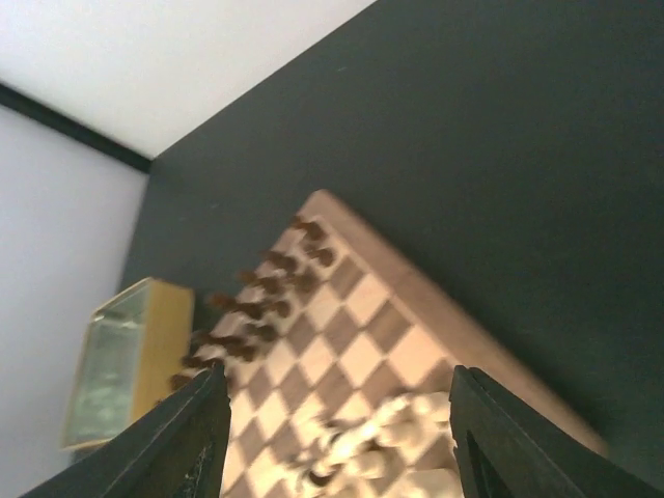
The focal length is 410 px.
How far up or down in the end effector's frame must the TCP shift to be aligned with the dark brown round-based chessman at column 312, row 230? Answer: down by 6.8 centimeters
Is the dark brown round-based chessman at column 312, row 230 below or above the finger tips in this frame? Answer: above
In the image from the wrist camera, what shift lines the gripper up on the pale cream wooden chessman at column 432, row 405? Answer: right by 5.4 centimeters, then down by 10.7 centimeters
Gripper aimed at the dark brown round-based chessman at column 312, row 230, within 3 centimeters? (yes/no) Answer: no
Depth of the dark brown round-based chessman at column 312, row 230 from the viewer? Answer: 35.4 centimeters
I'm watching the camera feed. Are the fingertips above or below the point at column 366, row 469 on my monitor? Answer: above
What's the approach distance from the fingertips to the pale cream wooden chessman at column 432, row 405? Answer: 9.7 centimeters
